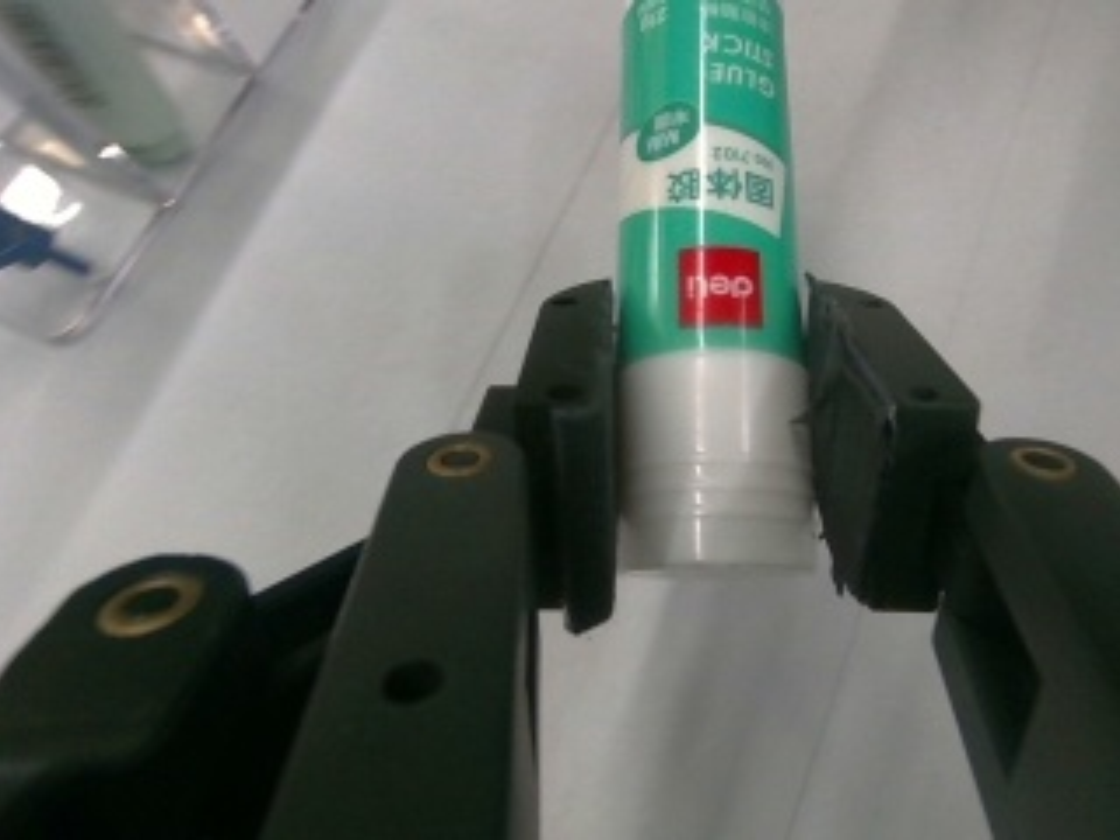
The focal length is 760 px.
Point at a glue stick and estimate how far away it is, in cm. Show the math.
Pixel: (712, 386)
Edges: (621, 288), (796, 282)
Apparent span = √((796 - 621)² + (288 - 282)²) = 175 px
Physical span ≈ 2.0 cm
Distance = focal length × physical span / apparent span = 760 × 2.0 / 175 = 8.7 cm
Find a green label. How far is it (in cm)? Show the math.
Pixel: (705, 271)
Edges: (624, 180), (789, 180)
Apparent span = 789 - 624 = 165 px
Physical span ≈ 2.0 cm
Distance = focal length × physical span / apparent span = 760 × 2.0 / 165 = 9.2 cm
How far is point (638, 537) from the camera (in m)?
0.080
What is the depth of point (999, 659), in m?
0.071
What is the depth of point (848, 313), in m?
0.088
